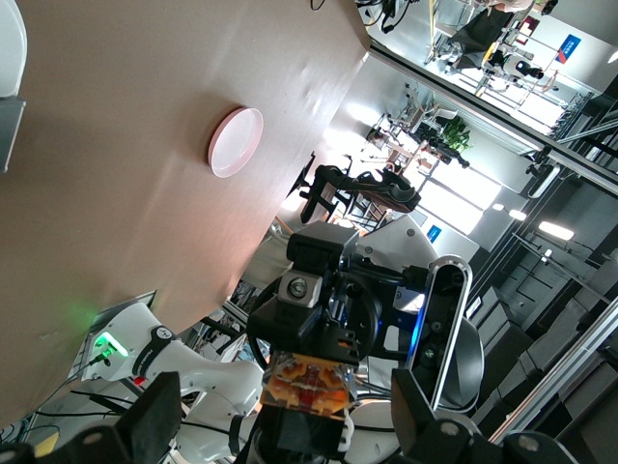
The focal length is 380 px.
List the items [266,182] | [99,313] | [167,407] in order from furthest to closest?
[266,182]
[99,313]
[167,407]

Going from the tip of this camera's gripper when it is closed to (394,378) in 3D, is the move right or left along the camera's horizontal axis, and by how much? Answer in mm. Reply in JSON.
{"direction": "right", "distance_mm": 42}

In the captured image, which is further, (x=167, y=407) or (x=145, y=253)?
(x=145, y=253)

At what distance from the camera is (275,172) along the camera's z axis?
128.1 cm

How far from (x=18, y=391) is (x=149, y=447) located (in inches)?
34.48

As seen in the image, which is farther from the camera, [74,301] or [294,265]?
[74,301]

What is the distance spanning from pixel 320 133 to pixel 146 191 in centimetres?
84.2

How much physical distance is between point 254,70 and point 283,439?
795 millimetres

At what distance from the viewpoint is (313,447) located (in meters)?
0.209

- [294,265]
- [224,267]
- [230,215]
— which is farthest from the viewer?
[224,267]

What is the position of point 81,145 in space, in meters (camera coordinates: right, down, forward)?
(-0.345, -0.136, 0.555)

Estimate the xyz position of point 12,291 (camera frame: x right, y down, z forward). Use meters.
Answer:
(-0.486, 0.089, 0.601)

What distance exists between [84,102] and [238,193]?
24.52 inches

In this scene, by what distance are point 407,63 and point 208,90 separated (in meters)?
1.215

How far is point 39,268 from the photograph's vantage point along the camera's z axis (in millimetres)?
621

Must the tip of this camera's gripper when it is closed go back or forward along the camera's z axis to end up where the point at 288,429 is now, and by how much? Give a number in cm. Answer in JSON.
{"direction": "forward", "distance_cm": 4.5}

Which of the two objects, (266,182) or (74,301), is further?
(266,182)

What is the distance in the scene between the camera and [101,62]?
1.662 feet

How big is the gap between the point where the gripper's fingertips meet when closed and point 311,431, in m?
0.067

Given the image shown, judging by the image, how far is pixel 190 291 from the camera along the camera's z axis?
4.053 feet

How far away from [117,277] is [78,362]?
9.92 inches

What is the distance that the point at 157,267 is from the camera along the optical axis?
3.152 feet

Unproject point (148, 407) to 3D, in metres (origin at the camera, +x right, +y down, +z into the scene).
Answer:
(-0.054, 0.056, 0.122)

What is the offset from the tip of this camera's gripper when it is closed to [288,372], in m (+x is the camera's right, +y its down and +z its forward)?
(-0.003, 0.015, 0.047)

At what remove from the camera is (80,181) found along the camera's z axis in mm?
593

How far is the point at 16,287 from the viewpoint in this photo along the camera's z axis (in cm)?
60.5

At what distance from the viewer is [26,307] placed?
650mm
